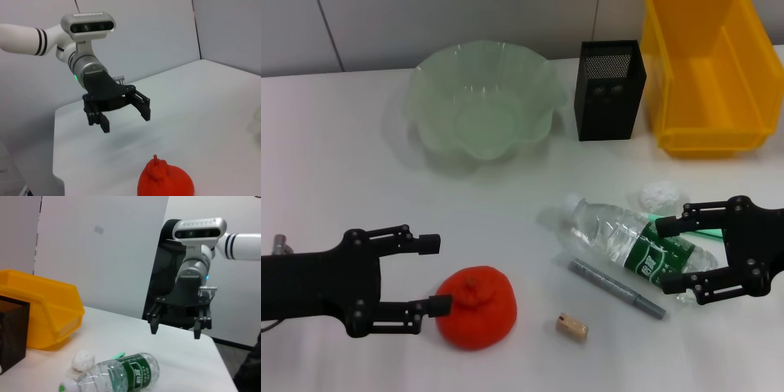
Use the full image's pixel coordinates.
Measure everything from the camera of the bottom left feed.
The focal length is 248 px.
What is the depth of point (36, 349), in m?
0.512
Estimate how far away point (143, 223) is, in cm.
80.8
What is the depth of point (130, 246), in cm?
82.6
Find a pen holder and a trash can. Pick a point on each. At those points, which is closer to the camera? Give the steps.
Pen holder: at (12, 331), depth ~ 41.6 cm
Trash can: at (41, 310), depth ~ 47.8 cm
Comparison: 41.6 < 47.8
Answer: pen holder
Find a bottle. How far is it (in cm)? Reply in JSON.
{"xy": [123, 373], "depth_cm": 39.0}
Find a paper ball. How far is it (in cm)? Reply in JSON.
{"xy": [82, 360], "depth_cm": 45.7}
